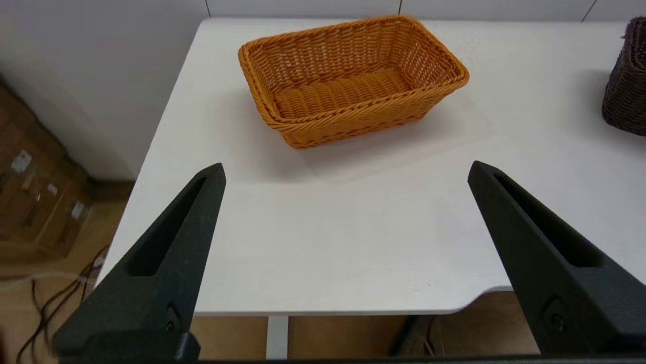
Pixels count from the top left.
Let me know the depth of the orange basket seen at (351, 75).
56.1 centimeters

Tell me if the orange basket seen at (351, 75) is wider than 40 centimeters. (Y/N)
N

